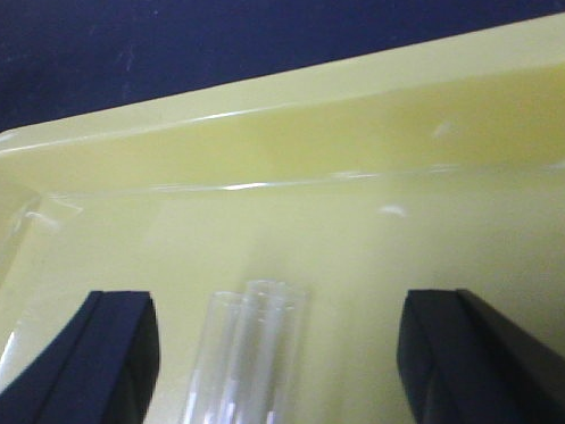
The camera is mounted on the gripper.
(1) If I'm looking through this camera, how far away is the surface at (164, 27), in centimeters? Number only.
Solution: 31
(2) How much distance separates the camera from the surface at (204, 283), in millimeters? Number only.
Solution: 204
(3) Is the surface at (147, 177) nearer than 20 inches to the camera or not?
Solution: yes
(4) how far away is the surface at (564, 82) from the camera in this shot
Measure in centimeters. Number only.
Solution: 13
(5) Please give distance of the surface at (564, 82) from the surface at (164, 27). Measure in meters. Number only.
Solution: 0.24
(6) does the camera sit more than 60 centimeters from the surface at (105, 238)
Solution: no
